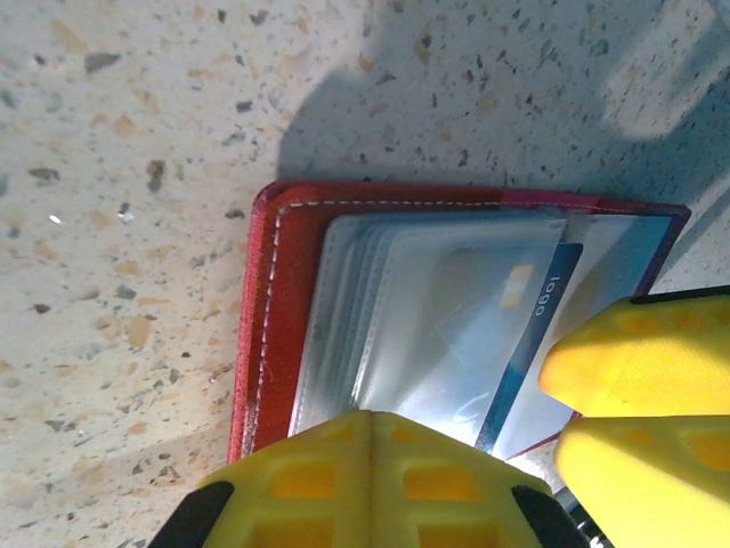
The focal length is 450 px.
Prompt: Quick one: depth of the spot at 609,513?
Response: ~4 in

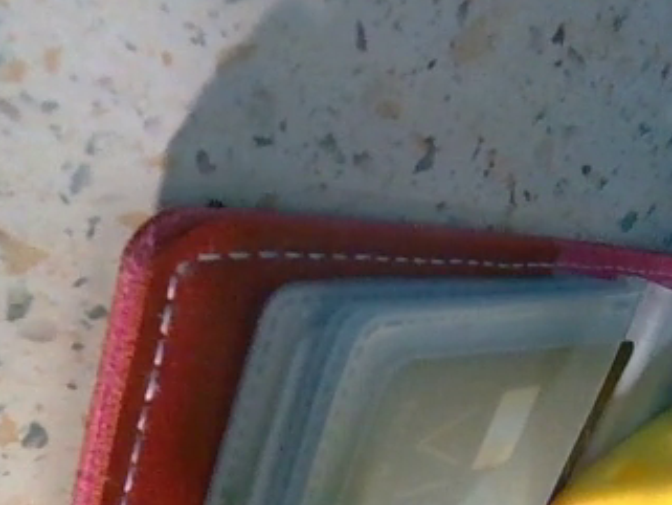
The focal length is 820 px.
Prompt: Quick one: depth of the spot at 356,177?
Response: ~3 in

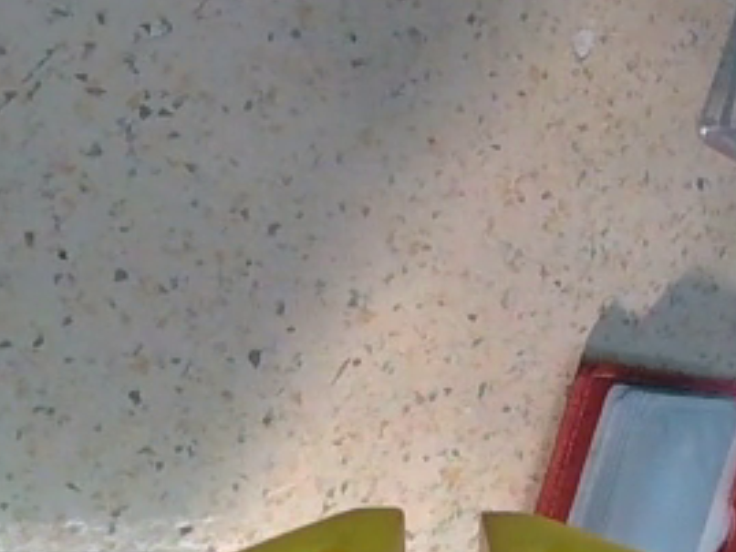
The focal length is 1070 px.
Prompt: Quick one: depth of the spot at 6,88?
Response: ~7 in

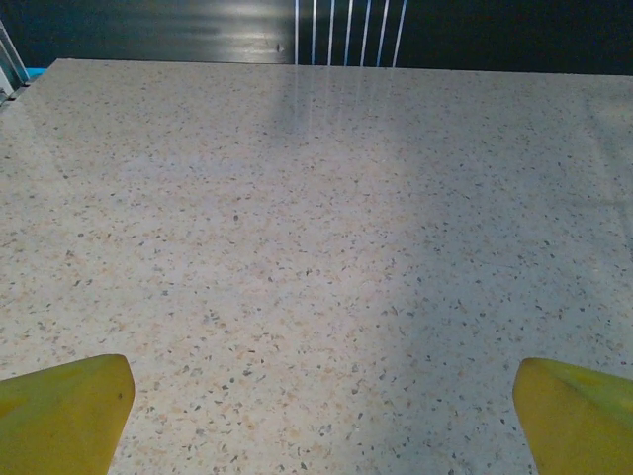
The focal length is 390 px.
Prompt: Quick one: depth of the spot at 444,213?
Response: ~11 in

